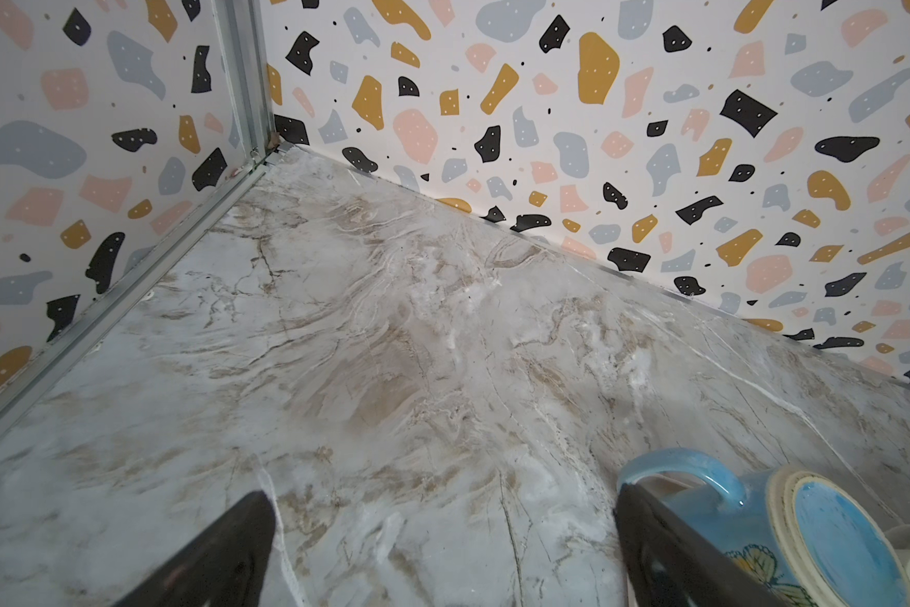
(1) What forward advance puts the fingertips level with the blue butterfly mug @ (817, 524) in cm? Tell me briefly.
Solution: The blue butterfly mug @ (817, 524): 6.2 centimeters.
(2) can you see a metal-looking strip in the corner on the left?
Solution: Yes, a grey one.
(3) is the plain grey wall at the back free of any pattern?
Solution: No, it's white with multicolored terrazzo-style patches.
(4) What side-to-side motion aligns the claw with the blue butterfly mug @ (817, 524) in cm? Tell me briefly.
Solution: Estimate: 21.1 centimeters to the right.
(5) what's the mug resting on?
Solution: The mug is lying on its side on a marble-patterned surface.
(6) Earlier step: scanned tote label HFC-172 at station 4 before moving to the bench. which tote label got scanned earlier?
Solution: HFC-172
